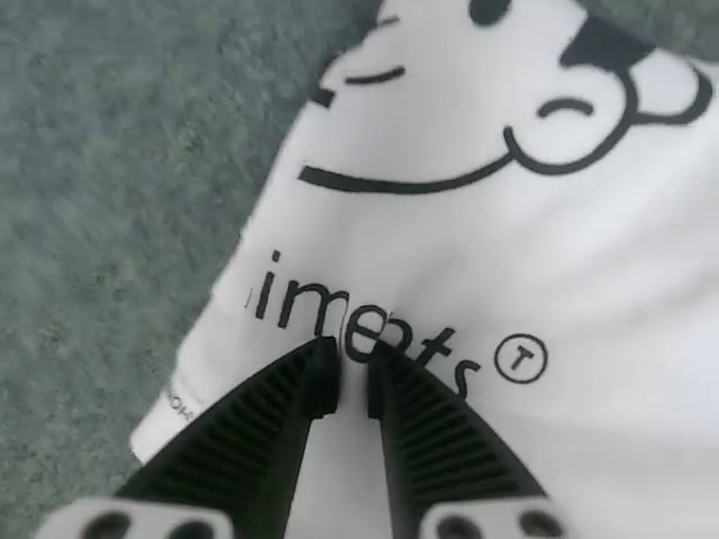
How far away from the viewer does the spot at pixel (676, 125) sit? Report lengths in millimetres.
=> roughly 138 millimetres
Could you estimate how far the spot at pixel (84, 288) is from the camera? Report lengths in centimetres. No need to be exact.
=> roughly 21 centimetres
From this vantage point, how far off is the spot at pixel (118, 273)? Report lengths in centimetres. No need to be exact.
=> roughly 20 centimetres
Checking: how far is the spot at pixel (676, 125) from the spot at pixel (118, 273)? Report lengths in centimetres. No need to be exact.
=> roughly 20 centimetres
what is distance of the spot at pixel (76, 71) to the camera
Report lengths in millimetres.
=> roughly 216 millimetres
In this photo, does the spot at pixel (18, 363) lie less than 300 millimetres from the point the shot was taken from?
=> yes
